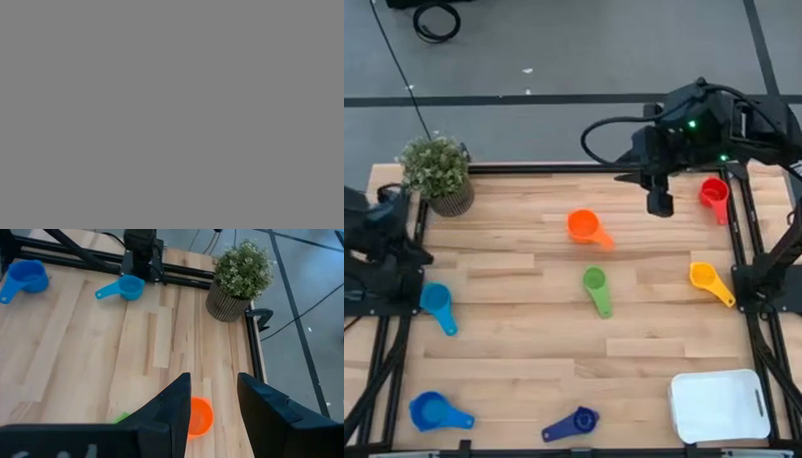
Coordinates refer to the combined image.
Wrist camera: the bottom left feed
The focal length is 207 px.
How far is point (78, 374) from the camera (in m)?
0.493
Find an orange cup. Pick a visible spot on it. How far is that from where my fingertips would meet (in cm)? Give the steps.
Where the fingertips would meet: pixel (217, 380), depth ≈ 10.9 cm
Orange cup: pixel (199, 415), depth ≈ 49.0 cm
Forward = object depth - fingertip depth = 49.0 - 10.9 = 38.1 cm
Right of the fingertips ≈ -0.6 cm
Down from the fingertips ≈ 15.0 cm
Straight-line distance = sqrt(forward^2 + right^2 + down^2) = sqrt(38.1^2 + (-0.6)^2 + 15.0^2) = 41.0 cm
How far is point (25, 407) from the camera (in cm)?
43.5
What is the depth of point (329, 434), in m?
0.044
